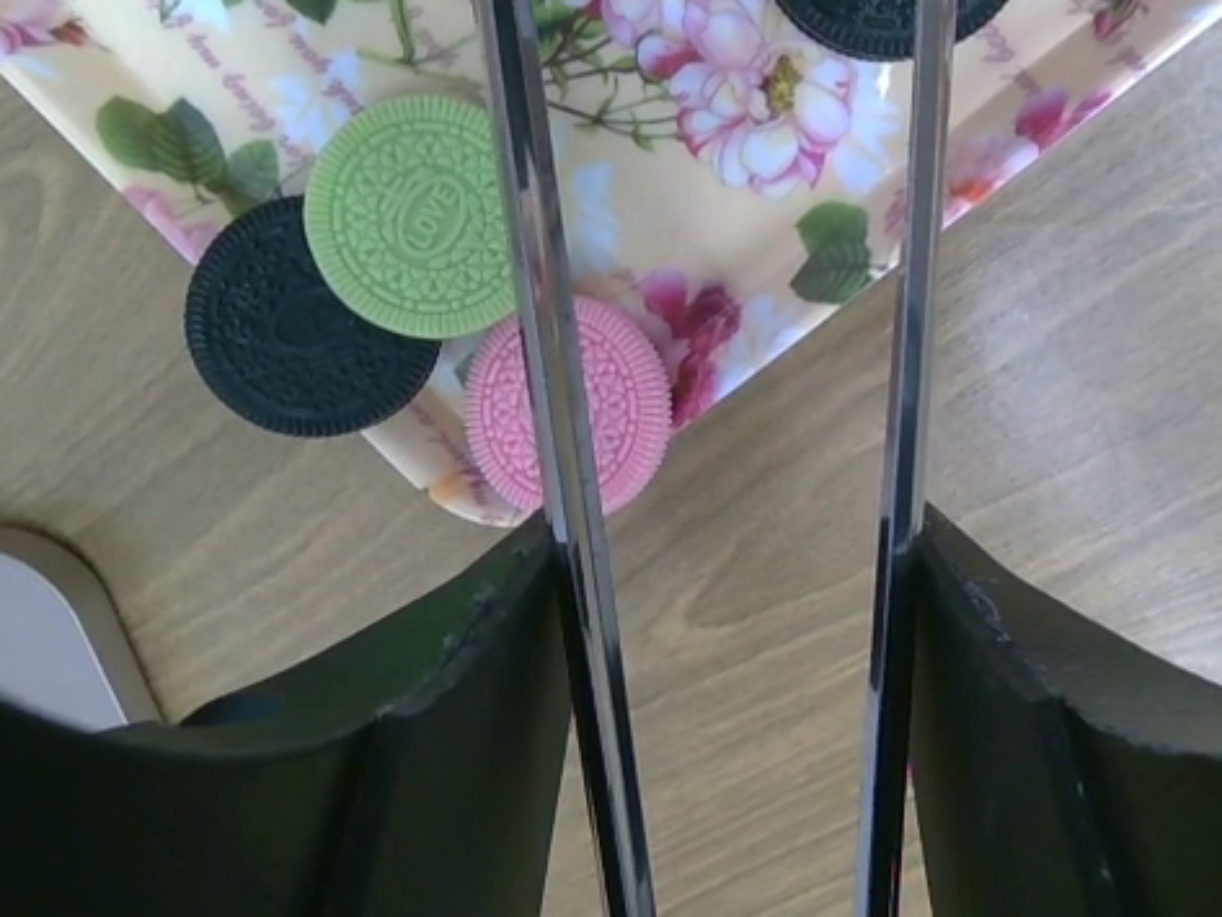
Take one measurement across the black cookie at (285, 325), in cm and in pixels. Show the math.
Actual span ≈ 4.4 cm
Endpoints: (210, 247), (378, 422)
Span in the image = √((378 - 210)² + (422 - 247)²) = 243 px
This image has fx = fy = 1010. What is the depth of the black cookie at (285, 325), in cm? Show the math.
Distance = focal length · actual span / span in the image = 1010 · 4.4 / 243 = 18.3 cm
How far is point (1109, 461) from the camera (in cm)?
21.0
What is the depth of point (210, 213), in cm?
20.0
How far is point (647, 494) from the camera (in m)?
0.23
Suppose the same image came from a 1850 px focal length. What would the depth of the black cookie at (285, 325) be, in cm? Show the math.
Distance = focal length · actual span / span in the image = 1850 · 4.4 / 243 = 33.5 cm
